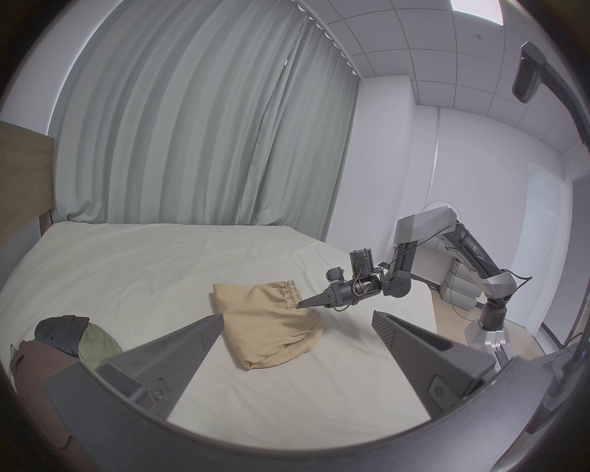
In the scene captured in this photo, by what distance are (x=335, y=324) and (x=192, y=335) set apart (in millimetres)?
460

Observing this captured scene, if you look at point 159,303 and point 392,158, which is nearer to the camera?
point 159,303

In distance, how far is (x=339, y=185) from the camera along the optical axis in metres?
2.168

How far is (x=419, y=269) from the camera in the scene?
2.077 m

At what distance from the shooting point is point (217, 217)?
3.992 feet

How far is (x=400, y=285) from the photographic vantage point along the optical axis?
12.59 inches

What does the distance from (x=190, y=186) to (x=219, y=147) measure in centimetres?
34.3

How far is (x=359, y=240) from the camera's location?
2.152m

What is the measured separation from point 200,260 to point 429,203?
9.542ft

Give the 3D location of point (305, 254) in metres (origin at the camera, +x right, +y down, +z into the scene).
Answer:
(0.065, 0.111, 0.991)

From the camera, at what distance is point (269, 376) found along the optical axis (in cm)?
24.4

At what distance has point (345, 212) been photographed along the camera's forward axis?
86.41 inches

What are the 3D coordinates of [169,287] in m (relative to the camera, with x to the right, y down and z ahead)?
(-0.372, 0.150, 0.386)

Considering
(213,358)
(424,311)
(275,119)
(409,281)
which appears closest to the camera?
(213,358)

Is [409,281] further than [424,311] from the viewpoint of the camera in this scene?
No

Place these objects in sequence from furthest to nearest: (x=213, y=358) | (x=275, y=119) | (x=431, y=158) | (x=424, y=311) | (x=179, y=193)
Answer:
(x=431, y=158) → (x=275, y=119) → (x=179, y=193) → (x=424, y=311) → (x=213, y=358)

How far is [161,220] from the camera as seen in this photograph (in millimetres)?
892

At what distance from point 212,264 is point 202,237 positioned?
34.9cm

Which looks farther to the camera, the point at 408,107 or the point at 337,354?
the point at 408,107

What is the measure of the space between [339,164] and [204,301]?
7.129 ft

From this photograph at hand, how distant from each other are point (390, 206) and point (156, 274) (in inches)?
92.67

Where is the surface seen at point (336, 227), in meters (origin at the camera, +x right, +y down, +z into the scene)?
(0.610, -0.129, 2.272)

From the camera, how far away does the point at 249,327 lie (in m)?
0.309
